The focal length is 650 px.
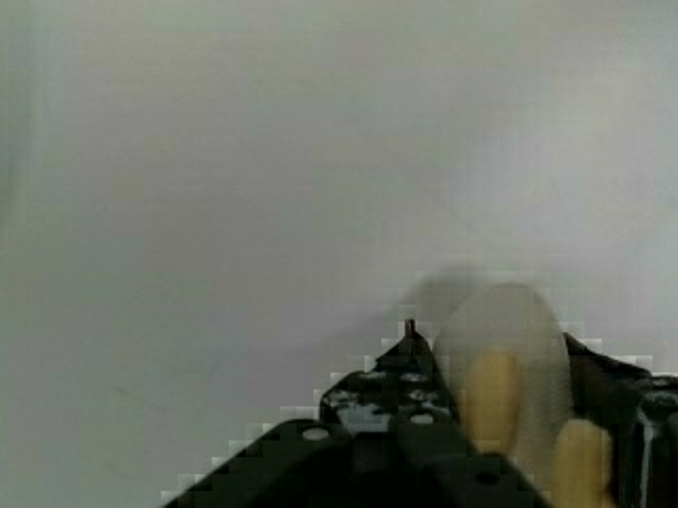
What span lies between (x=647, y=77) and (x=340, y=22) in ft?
0.274

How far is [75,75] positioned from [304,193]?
70 millimetres

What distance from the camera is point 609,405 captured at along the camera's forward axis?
0.140 meters

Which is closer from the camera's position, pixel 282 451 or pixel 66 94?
pixel 282 451

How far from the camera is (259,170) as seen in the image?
6.91 inches

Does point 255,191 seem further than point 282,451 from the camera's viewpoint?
Yes

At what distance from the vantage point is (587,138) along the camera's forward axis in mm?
173

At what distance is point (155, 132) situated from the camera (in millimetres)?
180

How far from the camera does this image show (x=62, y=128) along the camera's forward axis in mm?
180

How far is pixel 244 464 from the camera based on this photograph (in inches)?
3.90

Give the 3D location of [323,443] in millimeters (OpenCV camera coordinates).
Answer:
(-3, 30, 105)

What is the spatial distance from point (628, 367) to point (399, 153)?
0.077 m

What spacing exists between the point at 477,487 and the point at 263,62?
5.02 inches

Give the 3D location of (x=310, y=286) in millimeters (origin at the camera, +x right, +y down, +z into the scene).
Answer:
(-8, 9, 175)

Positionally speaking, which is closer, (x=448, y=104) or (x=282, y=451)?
(x=282, y=451)

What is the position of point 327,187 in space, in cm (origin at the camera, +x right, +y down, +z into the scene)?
(-0.3, -1.8, 17.4)

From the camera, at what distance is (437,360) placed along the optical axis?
17.2 cm

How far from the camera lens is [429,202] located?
0.567 ft

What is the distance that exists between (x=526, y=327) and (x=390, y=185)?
2.02 inches

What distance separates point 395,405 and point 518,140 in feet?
0.289

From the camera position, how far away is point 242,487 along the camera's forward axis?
3.64 inches
